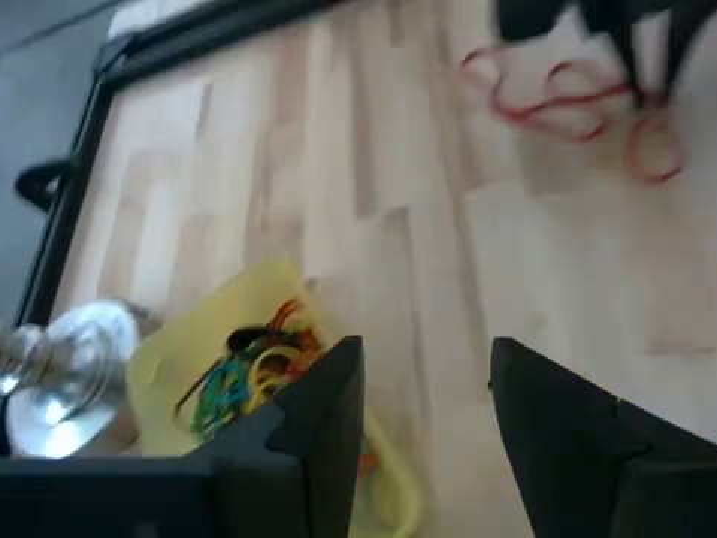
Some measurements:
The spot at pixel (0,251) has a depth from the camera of 2080 millimeters.
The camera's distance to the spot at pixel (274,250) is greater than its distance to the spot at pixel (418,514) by 143 millimeters.
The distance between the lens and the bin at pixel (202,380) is 334 millimeters.
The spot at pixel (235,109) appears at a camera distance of 506 millimeters.
